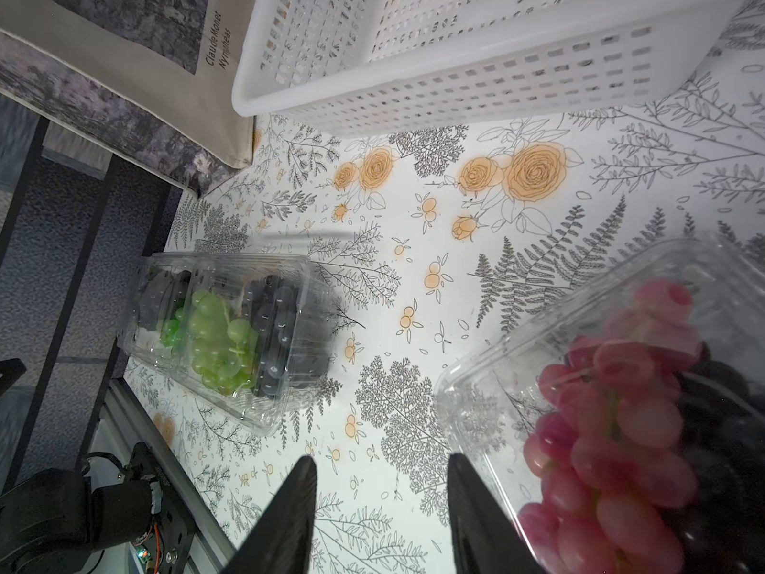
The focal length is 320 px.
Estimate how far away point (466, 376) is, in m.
0.216
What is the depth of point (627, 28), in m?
0.129
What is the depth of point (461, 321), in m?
0.227
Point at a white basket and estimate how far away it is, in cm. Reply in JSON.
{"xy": [336, 54], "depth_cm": 32.9}
